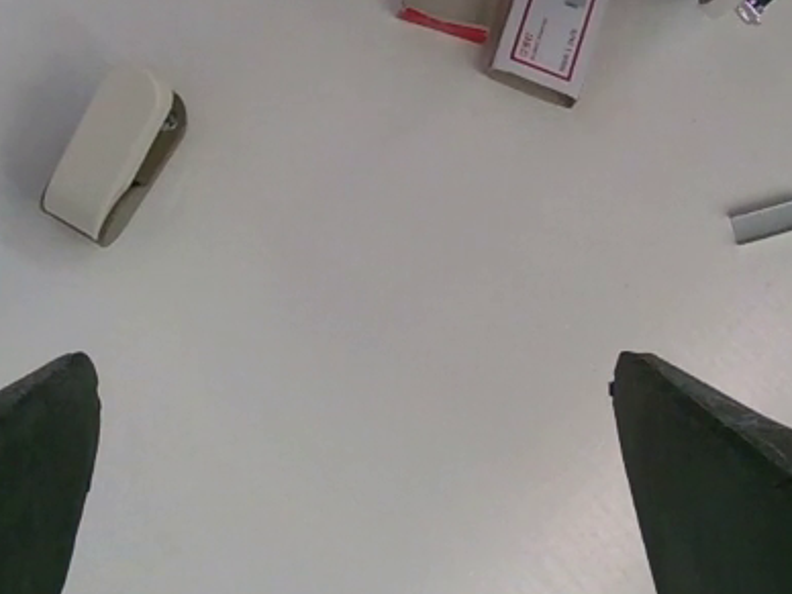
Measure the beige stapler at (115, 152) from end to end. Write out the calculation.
True span ≈ 6.2 cm
Opposite edges: (69, 228), (160, 80)
Apparent span = √((160 − 69)² + (228 − 80)²) = 174 px
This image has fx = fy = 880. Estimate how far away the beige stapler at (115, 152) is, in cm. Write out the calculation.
Depth = focal length × true span / apparent span = 880 × 6.2 / 174 = 31.4 cm
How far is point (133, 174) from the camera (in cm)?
31.6
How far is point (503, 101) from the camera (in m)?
0.368
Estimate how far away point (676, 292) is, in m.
0.368
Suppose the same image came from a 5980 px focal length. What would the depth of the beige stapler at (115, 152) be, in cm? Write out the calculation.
Depth = focal length × true span / apparent span = 5980 × 6.2 / 174 = 213.1 cm
